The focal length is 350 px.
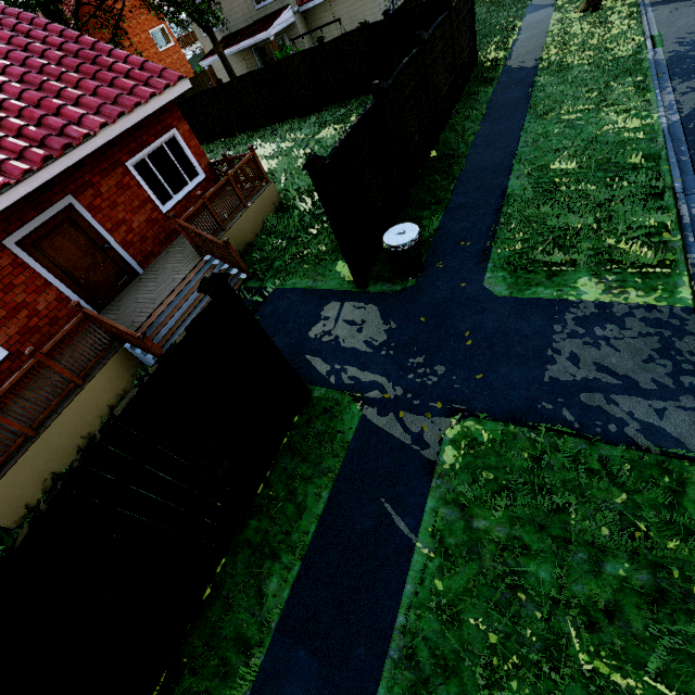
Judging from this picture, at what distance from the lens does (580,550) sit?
11.4 feet

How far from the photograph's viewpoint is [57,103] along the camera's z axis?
25.4 feet

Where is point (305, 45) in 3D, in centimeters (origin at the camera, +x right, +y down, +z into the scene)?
(-271, -1958, 2250)

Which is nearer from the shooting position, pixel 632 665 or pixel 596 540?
pixel 632 665

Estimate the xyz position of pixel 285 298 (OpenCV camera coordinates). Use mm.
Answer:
(-1386, -1096, 7711)

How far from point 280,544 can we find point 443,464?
229 centimetres

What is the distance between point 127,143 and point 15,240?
362cm

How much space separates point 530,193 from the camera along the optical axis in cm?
735

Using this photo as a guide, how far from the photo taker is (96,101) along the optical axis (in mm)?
7988

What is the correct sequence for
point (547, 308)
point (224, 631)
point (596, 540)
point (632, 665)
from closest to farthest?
1. point (632, 665)
2. point (596, 540)
3. point (224, 631)
4. point (547, 308)

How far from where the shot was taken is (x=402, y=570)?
3.80m

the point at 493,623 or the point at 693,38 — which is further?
the point at 693,38

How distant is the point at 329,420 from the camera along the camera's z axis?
5.29m

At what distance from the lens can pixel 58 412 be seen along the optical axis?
255 inches

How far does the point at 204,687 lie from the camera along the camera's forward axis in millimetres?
3648

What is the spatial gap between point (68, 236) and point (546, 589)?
10.7m

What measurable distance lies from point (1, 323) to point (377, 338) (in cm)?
766

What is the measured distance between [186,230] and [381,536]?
773 cm

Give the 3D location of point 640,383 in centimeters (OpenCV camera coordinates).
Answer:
(361, 45, 429)

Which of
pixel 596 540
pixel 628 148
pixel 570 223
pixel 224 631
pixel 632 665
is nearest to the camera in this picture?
pixel 632 665

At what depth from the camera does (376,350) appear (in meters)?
5.96

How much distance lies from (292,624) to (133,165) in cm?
1055

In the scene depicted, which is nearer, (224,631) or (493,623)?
(493,623)
